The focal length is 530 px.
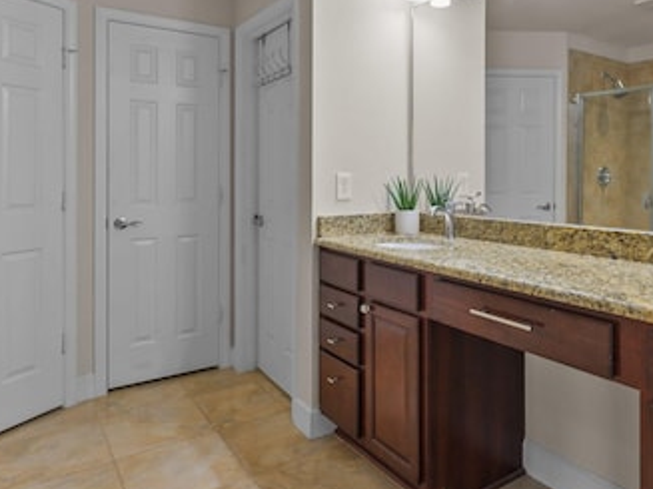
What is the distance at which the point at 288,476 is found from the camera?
2.20 meters

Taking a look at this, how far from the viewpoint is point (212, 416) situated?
8.98 feet

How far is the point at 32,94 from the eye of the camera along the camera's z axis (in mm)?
2570

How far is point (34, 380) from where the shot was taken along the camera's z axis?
2.77 metres

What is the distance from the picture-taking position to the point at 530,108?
1.95 m

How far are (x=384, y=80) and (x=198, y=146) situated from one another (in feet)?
3.98

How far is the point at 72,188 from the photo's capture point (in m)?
2.78

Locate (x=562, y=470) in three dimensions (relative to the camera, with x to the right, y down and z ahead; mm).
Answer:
(861, 802, 1935)

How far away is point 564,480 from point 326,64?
1.88 metres

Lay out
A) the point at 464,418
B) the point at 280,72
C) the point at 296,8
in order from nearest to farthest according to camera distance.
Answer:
1. the point at 464,418
2. the point at 296,8
3. the point at 280,72

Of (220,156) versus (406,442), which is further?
(220,156)

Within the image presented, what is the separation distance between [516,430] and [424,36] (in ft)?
5.72

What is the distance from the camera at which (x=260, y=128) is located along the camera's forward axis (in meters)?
3.04

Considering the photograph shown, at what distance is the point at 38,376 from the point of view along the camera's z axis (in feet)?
9.14

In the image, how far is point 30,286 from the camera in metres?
2.70

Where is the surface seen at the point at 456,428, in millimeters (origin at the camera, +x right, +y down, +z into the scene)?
(460, 620, 1873)

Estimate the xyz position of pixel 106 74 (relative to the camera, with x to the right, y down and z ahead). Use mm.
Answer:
(-1132, -906, 2815)

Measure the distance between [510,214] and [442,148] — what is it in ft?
1.56

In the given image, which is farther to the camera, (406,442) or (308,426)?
(308,426)

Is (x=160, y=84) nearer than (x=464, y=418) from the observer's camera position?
No

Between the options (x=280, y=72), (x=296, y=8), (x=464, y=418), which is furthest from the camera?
(x=280, y=72)

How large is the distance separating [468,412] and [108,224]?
205 centimetres

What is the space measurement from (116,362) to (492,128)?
230cm
